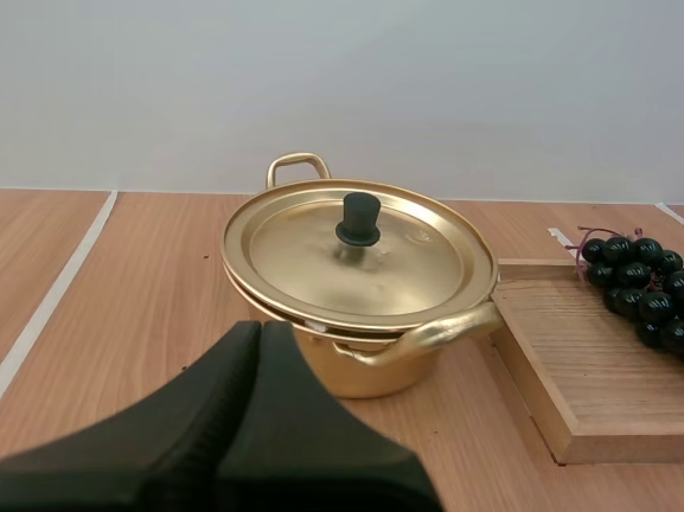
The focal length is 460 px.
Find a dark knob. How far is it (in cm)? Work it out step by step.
Position in the image: (358, 230)
Edge pixels: (358, 192), (358, 245)
Size in pixels = 245 - 192 = 53 px
True size: about 3.2 cm
Distance from the camera = focal length * true size / size in pixels = 460 * 3.2 / 53 = 27.8 cm
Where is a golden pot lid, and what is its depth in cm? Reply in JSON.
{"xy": [300, 250], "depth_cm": 27.8}
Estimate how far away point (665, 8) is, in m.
0.422
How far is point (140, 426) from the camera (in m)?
0.066
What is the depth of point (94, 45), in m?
0.406
